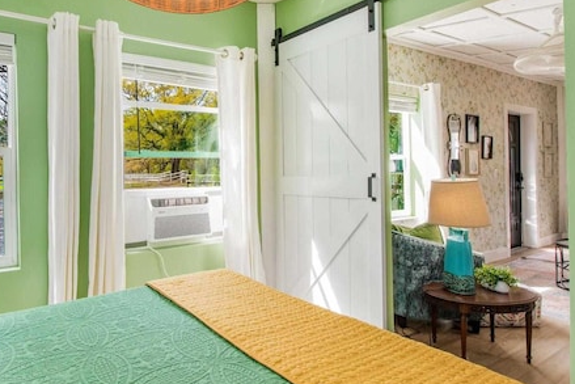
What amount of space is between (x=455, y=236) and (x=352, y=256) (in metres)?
0.62

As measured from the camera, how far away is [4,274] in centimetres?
212

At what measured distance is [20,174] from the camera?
2.12 metres

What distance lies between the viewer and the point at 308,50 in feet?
9.56

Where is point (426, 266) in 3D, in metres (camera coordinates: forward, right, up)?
(3.02, 0.95, -0.51)

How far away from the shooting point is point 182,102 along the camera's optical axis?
2.84m

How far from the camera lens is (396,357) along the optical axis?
1.18 m

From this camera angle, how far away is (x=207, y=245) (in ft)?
9.80

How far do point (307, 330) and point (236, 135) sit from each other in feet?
6.13

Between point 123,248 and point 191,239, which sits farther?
point 191,239

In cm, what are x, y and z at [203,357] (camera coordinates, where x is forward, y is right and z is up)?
(114, -24, -46)

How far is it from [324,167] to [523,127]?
4.63 m

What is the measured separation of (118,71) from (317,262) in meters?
1.91

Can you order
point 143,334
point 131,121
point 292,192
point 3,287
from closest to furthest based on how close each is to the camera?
point 143,334 < point 3,287 < point 131,121 < point 292,192

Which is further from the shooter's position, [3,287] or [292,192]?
[292,192]

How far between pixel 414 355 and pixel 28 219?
6.95 feet

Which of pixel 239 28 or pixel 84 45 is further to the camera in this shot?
pixel 239 28

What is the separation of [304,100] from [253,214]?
0.94 metres

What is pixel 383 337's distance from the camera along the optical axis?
4.32ft

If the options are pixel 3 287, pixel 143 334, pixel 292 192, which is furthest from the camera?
pixel 292 192

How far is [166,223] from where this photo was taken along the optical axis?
2.75 metres

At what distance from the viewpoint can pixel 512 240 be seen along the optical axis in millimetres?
6135

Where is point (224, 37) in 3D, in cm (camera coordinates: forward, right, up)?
(299, -50, 122)
